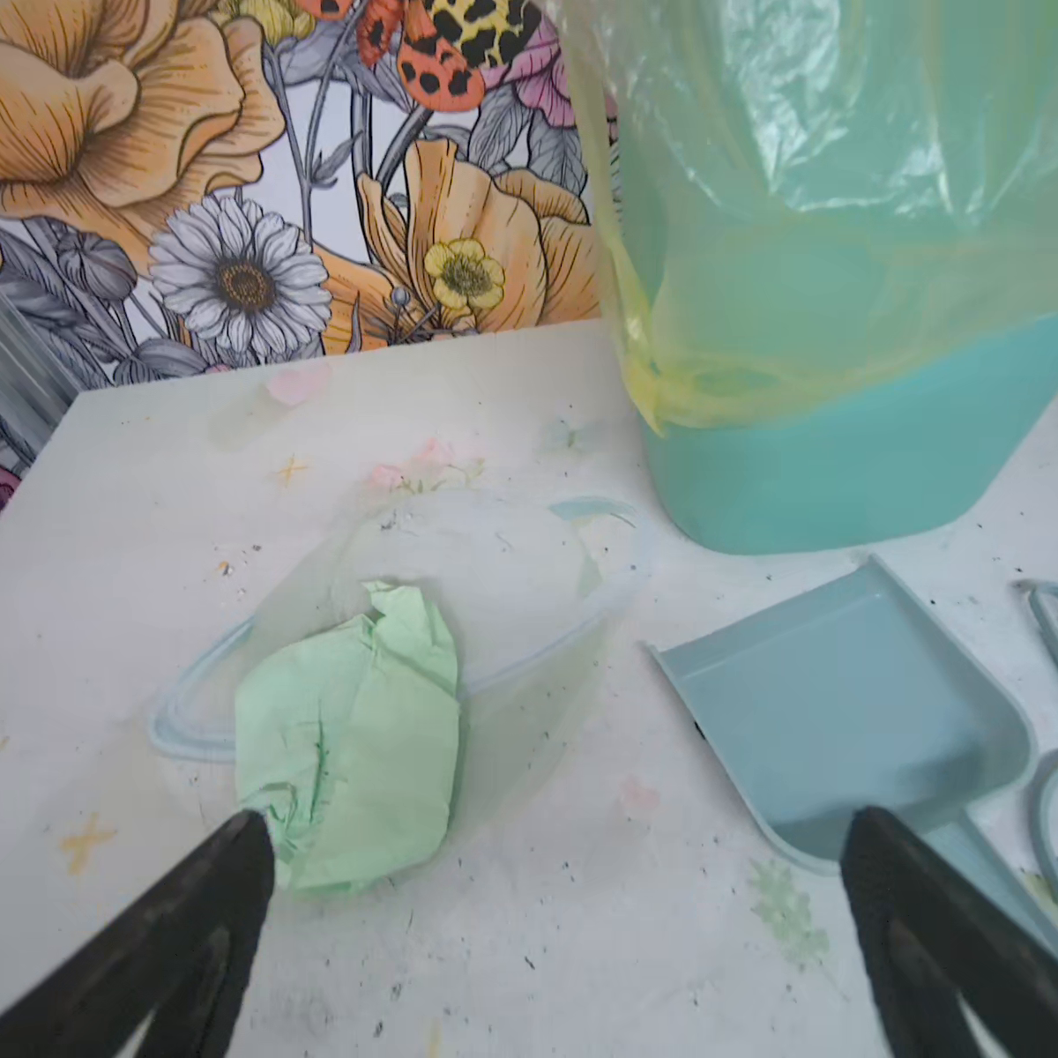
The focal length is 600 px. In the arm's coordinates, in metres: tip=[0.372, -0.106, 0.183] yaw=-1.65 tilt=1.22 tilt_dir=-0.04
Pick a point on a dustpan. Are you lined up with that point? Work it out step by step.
Dustpan: pixel (845, 711)
Spot straight below the gripper: (602, 999)
Gap right in the picture ≈ 0.117 m
Gap up in the picture ≈ 0.096 m
Picture right, in the arm's axes = (cos(yaw), sin(yaw)) = (cos(-1.65), sin(-1.65)) = (-0.079, -0.997)
Picture up, in the arm's axes = (-sin(yaw), cos(yaw)) = (0.997, -0.079)
Move = gap right · picture right + gap up · picture up = 0.117 · (-0.079, -0.997) + 0.096 · (0.997, -0.079) = (0.086, -0.124) m
New position = tip + move = (0.372, -0.106) + (0.086, -0.124) = (0.458, -0.230) m
Length of the move = √(0.086² + (-0.124)²) = 0.151 m
Lined up (within 0.02 m)? 0.151 ≥ 0.02, so no
